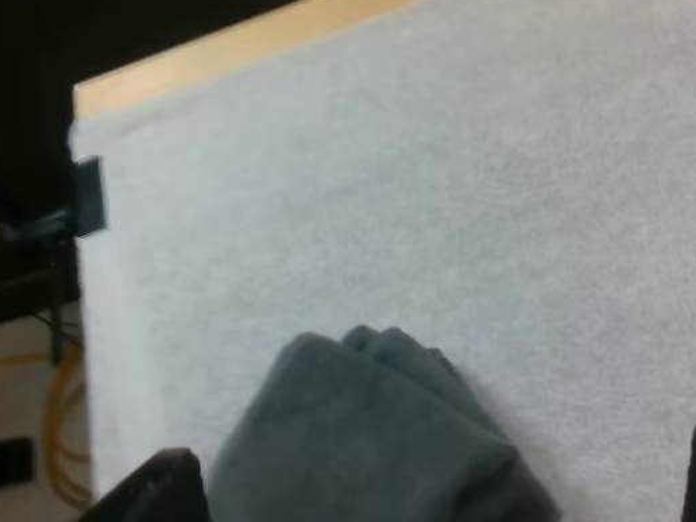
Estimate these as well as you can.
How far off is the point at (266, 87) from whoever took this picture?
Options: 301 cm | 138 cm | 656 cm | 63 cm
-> 63 cm
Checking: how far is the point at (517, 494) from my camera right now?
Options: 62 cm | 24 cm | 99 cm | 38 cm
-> 38 cm
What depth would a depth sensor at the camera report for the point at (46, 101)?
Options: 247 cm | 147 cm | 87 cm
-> 87 cm
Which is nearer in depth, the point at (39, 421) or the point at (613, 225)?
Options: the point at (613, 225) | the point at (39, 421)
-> the point at (613, 225)
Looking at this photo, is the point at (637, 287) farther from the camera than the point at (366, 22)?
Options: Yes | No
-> No
